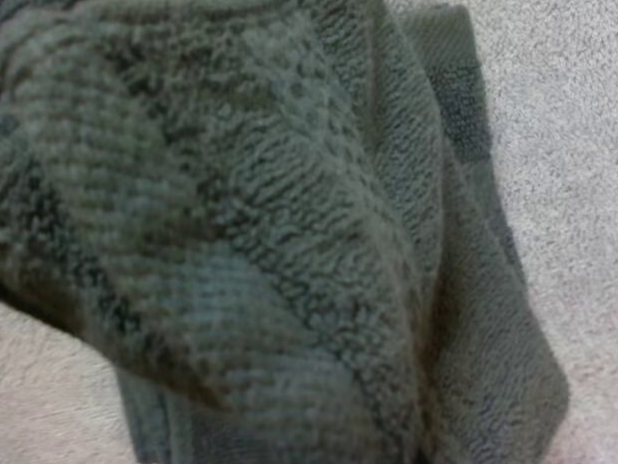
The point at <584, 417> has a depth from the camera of 23.1 cm.
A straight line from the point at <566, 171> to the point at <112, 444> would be 19.0 cm long.
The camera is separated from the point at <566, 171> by 21.3 cm.
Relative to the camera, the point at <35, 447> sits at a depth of 22.6 cm.
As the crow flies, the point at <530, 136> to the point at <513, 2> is 4.4 cm.
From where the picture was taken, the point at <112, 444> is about 22.6 cm away.
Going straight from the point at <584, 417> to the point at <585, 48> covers 13.5 cm.
